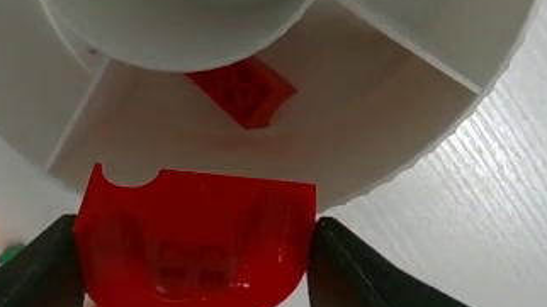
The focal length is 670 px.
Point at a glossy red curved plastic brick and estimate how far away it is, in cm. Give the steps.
Location: (248, 89)
Edges: (221, 108), (264, 62)
Apparent size = sqrt((264 - 221)^2 + (108 - 62)^2) = 63 px
True size ≈ 1.9 cm
Distance from the camera = focal length * true size / apparent size = 670 * 1.9 / 63 = 20.2 cm
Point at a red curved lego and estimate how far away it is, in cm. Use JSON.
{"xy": [187, 251], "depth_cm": 13.5}
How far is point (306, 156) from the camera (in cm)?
18.2
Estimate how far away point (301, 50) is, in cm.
22.5
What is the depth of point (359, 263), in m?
0.11
